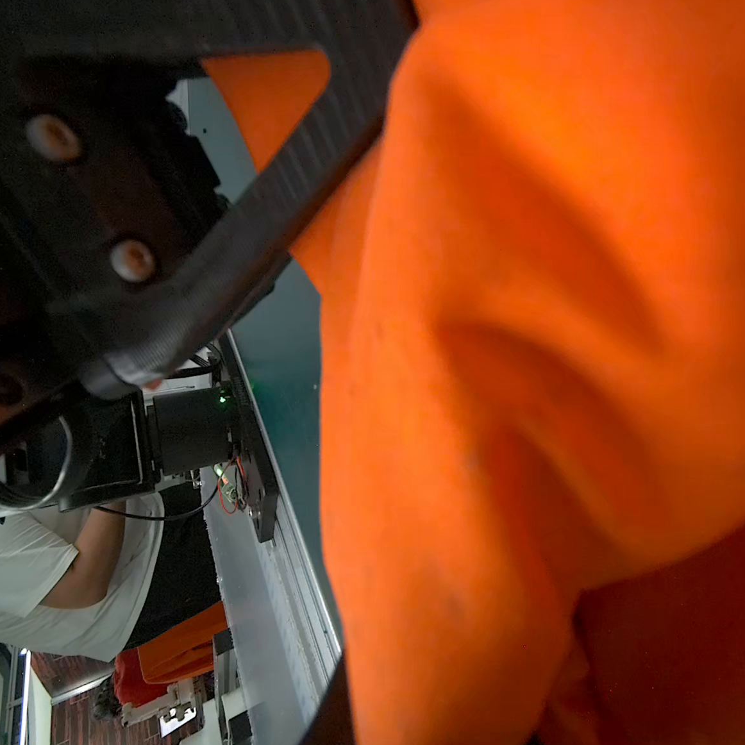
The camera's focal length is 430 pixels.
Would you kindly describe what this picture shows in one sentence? A sideways view shows bright orange fabric close to the camera beside a black gripper part, with black equipment, wires and a person in a white top in the background.
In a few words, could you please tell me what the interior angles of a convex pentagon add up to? 540 degrees
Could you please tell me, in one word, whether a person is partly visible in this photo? Yes
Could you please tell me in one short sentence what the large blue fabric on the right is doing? The large fabric on the right is actually orange, not blue, and it hangs in folds close to the camera.
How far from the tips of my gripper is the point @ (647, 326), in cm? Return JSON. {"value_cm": 7.8}
